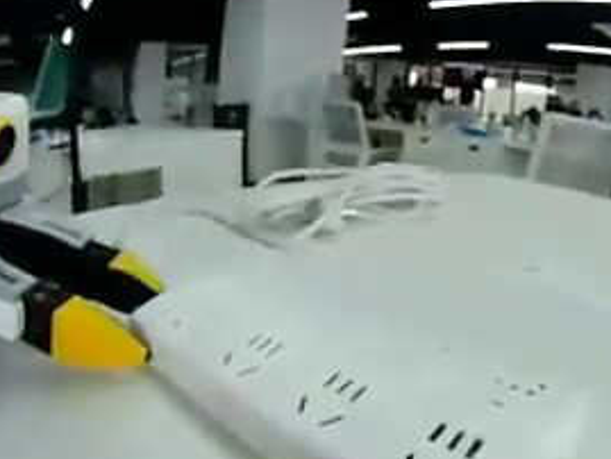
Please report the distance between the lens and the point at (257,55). About 4.62 m.
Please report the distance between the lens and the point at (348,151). About 3.43 m.
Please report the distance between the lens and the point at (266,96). About 4.63 m.
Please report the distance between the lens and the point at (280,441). About 0.15 m.
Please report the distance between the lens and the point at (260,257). About 0.39 m.
